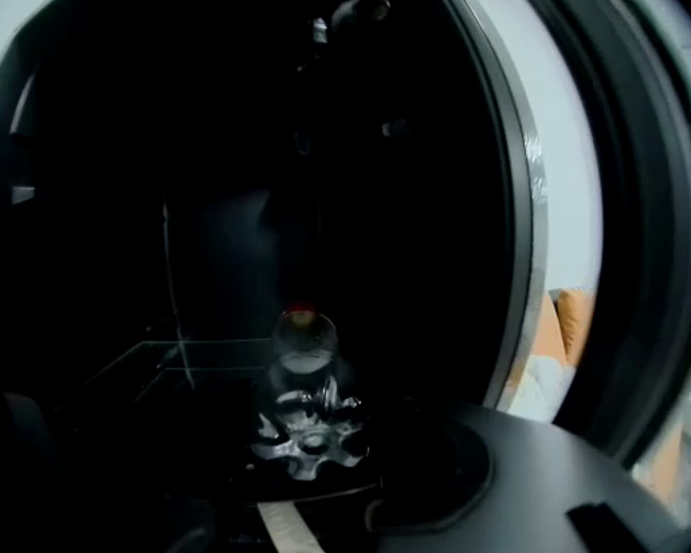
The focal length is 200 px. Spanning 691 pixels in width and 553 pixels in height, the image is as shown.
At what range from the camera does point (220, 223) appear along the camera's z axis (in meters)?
0.304

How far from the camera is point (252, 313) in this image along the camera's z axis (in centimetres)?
33.8

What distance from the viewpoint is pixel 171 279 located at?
282 millimetres

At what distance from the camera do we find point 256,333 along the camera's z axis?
0.345 meters

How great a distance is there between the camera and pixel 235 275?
1.059ft

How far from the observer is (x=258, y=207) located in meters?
0.317

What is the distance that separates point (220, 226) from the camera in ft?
0.998
